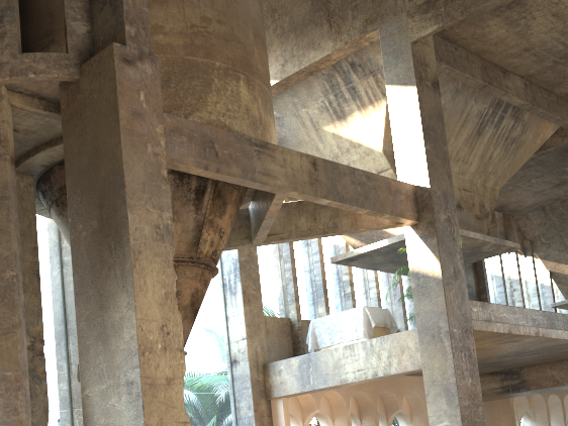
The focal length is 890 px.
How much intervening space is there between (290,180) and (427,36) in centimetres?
441

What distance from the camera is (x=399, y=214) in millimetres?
14788

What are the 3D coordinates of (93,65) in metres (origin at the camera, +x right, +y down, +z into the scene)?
(-2.13, -1.63, 10.17)

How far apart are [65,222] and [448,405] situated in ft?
21.9

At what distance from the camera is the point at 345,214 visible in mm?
15294

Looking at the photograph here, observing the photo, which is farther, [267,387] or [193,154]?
[267,387]

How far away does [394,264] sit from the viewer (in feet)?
65.3

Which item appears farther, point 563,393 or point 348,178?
point 563,393

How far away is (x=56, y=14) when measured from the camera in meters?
12.5

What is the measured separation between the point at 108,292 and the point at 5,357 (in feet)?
4.55

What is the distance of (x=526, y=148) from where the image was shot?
21.1m

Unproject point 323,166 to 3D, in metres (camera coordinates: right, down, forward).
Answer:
(0.59, -0.68, 13.63)

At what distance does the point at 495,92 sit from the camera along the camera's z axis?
60.5 ft

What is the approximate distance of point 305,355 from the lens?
55.6 ft

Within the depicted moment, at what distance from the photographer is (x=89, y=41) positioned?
415 inches

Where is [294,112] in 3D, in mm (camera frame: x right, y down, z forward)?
(195, -1978, 18535)

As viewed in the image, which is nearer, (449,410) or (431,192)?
(449,410)

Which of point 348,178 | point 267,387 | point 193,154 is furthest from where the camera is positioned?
point 267,387

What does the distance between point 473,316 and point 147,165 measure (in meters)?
7.87

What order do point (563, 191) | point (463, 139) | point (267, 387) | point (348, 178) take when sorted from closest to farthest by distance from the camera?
point (348, 178), point (267, 387), point (463, 139), point (563, 191)

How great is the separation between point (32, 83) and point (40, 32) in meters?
2.31

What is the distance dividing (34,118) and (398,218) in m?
6.20

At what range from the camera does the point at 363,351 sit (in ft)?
52.6
